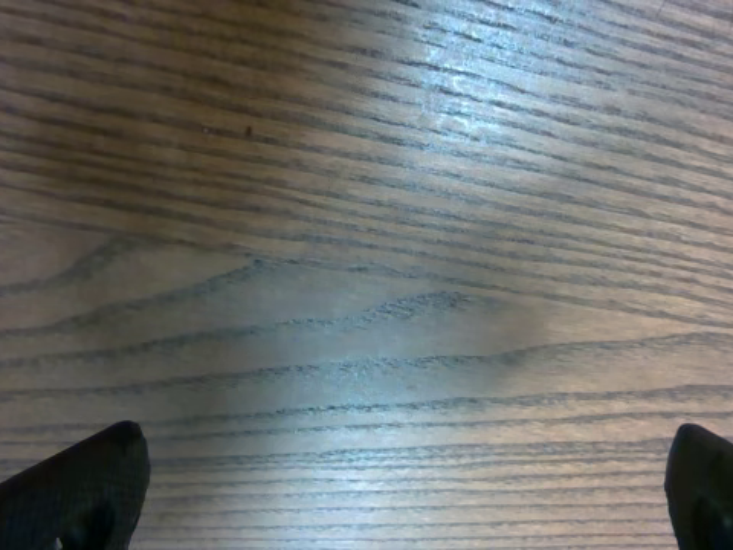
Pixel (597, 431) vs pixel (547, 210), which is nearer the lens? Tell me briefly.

Closer: pixel (547, 210)

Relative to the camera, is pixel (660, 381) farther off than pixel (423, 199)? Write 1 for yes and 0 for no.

1

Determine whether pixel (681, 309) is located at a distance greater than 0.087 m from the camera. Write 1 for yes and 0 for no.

1

